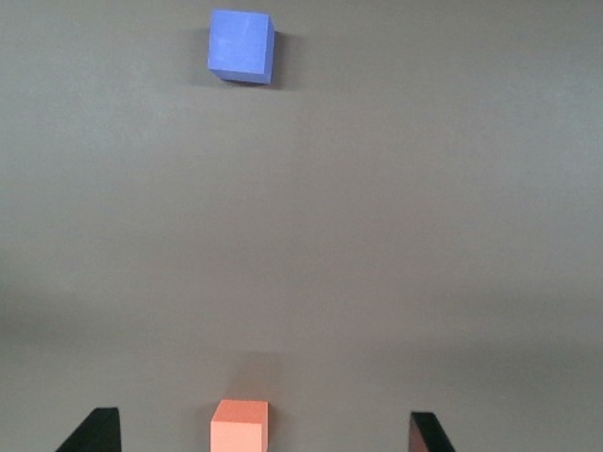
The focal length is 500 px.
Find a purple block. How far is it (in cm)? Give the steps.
Pixel: (241, 43)
Edges: (239, 82), (244, 12)
Size in the image = √((244 − 239)² + (82 − 12)²) = 70 px
Physical size ≈ 7.0 cm
Distance from the camera = focal length × physical size / size in the image = 500 × 7.0 / 70 = 50.0 cm
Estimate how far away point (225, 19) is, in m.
0.503
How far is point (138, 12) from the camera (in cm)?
56.0
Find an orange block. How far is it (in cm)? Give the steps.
Pixel: (237, 437)
Edges: (209, 436), (268, 436)
Size in the image = 268 − 209 = 59 px
Physical size ≈ 6.9 cm
Distance from the camera = focal length × physical size / size in the image = 500 × 6.9 / 59 = 58.5 cm
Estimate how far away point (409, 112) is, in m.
0.563
